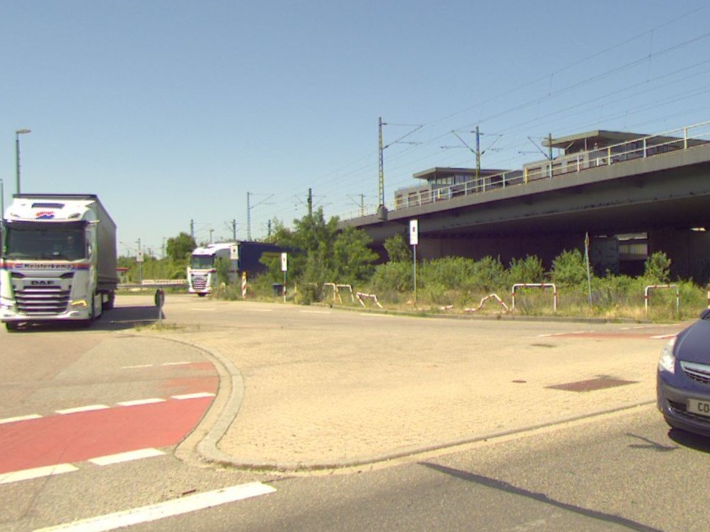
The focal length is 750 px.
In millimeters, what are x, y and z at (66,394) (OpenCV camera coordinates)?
(-3541, 1525, 9311)

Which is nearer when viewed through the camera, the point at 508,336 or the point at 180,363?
the point at 180,363

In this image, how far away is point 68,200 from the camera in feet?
79.6

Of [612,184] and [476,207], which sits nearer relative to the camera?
[612,184]

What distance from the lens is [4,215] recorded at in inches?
865

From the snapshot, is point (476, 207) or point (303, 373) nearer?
point (303, 373)

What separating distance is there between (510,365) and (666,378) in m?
5.67

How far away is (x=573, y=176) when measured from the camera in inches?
1611

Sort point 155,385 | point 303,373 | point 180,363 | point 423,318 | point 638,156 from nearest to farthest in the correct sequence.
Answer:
point 155,385 → point 303,373 → point 180,363 → point 423,318 → point 638,156

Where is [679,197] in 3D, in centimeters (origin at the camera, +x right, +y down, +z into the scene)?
(1656, -334, 3755)

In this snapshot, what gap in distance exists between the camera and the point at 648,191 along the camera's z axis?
38369 mm

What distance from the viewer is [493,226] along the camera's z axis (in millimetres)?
63149

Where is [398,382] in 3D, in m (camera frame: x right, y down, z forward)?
(0.60, 1.52, 10.20)

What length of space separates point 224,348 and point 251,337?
7.97ft

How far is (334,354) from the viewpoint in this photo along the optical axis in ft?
45.8

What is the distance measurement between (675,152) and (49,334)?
27140 millimetres

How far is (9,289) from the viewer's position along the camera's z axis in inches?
858

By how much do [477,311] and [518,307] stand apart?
144 cm

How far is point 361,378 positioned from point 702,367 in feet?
17.9

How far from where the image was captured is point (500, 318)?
25.1 metres

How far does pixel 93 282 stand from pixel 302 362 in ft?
46.2

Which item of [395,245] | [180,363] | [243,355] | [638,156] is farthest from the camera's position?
[395,245]

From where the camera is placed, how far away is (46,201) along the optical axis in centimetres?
2386
